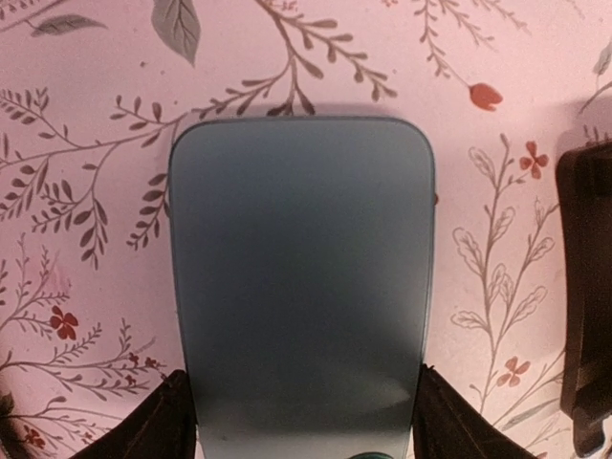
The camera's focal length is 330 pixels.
Input: Quick check: how far is the spot at (386, 385) from the spot at (363, 65)?
1. 15.3cm 2. 9.3cm
Output: 2.
Input: Checking: how far is the spot at (240, 395) from my camera right now?
1. 5.7cm 2. 3.8cm 3. 8.7cm 4. 13.2cm
Output: 3.
Input: How far is the spot at (584, 229) from where the picture was taken?
1. 23.0cm 2. 13.5cm 3. 7.9cm
Output: 3.
Input: how far away is the spot at (76, 344) from the camera in this shot
1. 4.7cm 2. 9.6cm 3. 13.7cm 4. 6.7cm
Output: 2.
Input: Is the spot at (156, 401) more in the foreground than the spot at (150, 340)?
1. No 2. Yes
Output: 2.
